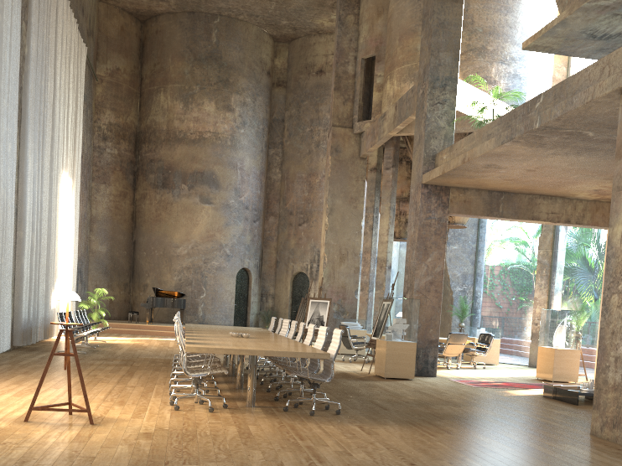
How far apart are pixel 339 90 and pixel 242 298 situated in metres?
9.71

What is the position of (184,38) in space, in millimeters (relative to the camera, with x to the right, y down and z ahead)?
(-4532, -6889, 28226)

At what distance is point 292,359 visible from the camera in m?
11.3

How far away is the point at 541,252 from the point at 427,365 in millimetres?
6935

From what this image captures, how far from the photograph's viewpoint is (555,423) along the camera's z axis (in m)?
8.93

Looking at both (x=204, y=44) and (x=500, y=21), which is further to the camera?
(x=204, y=44)

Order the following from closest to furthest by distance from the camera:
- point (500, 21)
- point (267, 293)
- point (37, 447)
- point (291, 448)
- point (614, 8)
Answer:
point (37, 447)
point (291, 448)
point (614, 8)
point (500, 21)
point (267, 293)

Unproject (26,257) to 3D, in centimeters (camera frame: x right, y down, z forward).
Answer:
(-598, 53, 1572)

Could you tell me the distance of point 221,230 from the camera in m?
27.8

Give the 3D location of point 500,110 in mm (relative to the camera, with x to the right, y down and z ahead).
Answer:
(4425, -2823, 17919)

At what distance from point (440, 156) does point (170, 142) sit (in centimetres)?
1531

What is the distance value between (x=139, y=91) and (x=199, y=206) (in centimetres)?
529

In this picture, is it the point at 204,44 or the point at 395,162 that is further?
the point at 204,44

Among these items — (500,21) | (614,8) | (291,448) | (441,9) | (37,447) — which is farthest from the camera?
(500,21)

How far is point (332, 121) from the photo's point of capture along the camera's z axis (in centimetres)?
2213

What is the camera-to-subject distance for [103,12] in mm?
27979

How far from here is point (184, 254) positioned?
89.9 feet

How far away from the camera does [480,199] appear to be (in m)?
15.2

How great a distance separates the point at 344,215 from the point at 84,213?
9.35 m

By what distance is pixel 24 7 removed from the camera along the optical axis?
16.0 meters

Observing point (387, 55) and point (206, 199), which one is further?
point (206, 199)

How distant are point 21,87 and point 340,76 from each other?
947 centimetres

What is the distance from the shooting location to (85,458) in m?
5.49
